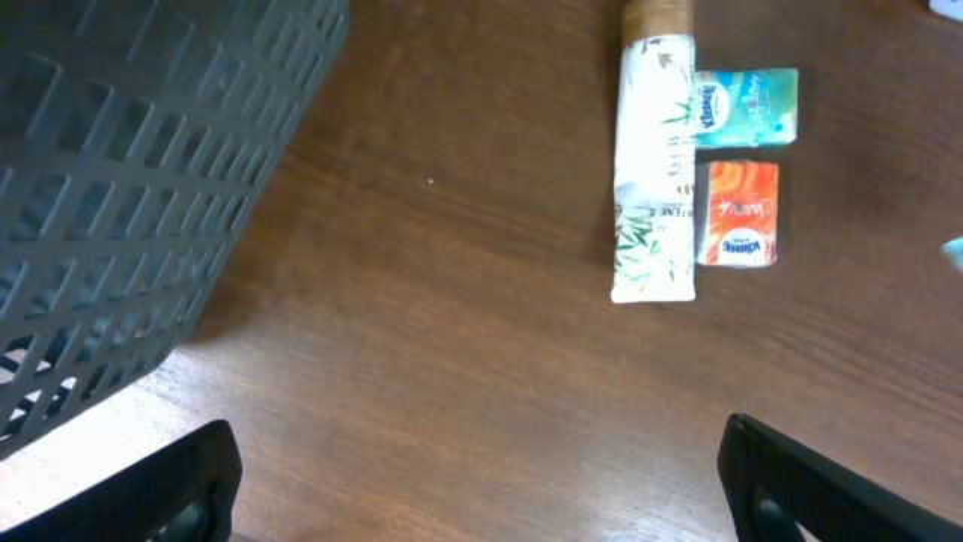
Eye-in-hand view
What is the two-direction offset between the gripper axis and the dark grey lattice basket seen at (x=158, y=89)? 13.3cm to the left, then 5.2cm up
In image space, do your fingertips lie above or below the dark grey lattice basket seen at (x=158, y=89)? below
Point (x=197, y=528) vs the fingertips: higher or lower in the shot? lower
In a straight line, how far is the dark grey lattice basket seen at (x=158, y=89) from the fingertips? 20.1cm
